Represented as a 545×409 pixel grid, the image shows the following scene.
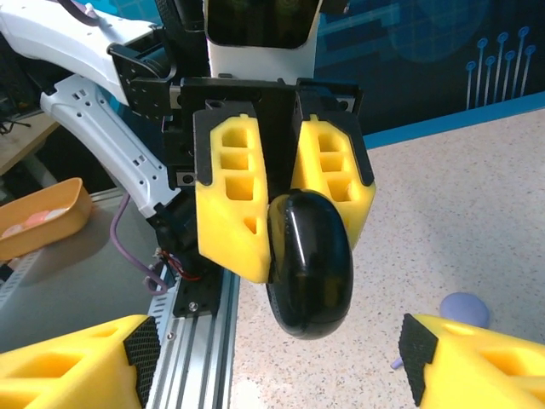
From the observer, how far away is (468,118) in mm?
703

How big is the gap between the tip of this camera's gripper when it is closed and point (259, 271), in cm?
2.3

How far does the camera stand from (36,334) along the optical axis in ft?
1.824

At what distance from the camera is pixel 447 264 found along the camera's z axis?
445mm

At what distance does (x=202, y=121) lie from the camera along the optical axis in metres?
0.132

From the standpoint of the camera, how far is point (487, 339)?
0.072 m

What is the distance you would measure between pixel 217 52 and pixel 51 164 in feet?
6.621

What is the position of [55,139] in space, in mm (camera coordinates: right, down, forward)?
(-1169, -368, 1770)

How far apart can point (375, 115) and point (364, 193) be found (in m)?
0.680

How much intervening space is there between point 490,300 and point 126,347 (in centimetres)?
43.8

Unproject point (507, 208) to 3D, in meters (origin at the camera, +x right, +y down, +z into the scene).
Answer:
(0.345, 0.001, 0.489)

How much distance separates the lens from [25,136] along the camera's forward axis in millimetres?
1608

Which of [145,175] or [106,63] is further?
[145,175]

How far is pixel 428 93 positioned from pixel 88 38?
0.664 metres

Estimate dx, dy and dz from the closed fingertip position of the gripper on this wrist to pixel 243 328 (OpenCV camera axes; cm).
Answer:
(-4.3, 13.0, 36.1)

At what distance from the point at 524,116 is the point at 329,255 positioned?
75.5cm

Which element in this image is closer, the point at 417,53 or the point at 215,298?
the point at 215,298

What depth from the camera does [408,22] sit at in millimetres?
630

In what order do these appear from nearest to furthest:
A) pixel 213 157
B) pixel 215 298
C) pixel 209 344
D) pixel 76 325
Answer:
pixel 213 157 < pixel 209 344 < pixel 215 298 < pixel 76 325

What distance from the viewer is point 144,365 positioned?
8.4 centimetres

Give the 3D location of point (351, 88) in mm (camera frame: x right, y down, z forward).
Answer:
(40, -62, 173)

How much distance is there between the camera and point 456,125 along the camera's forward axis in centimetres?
69.3

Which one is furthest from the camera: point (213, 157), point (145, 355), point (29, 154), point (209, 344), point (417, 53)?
point (29, 154)

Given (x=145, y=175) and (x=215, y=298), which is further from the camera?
(x=215, y=298)

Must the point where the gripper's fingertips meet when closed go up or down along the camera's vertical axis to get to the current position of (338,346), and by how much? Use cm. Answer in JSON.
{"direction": "down", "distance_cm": 13.2}

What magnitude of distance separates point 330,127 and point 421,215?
438mm

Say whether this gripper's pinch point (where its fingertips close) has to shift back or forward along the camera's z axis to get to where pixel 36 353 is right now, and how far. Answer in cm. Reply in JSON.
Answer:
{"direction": "back", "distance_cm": 2.5}
